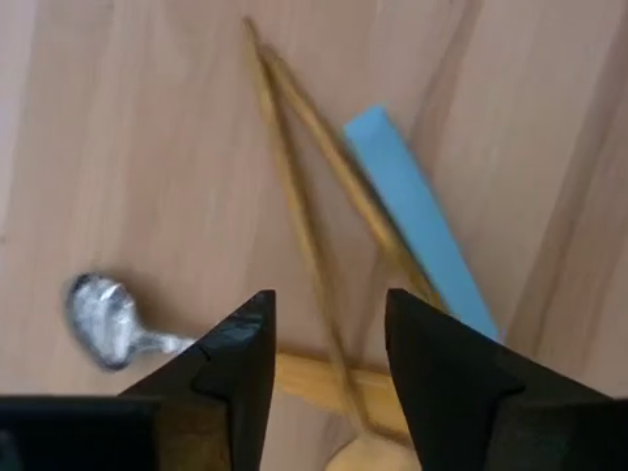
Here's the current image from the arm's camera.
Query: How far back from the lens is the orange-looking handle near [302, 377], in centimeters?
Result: 14.3 centimeters
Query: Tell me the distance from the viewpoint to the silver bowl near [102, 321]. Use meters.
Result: 0.166 meters
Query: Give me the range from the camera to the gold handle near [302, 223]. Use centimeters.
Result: 14.7 centimeters
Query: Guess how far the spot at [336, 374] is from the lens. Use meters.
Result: 0.140 meters
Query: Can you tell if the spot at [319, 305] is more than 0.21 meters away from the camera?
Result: No
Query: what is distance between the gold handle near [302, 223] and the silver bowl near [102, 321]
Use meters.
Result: 0.093 meters
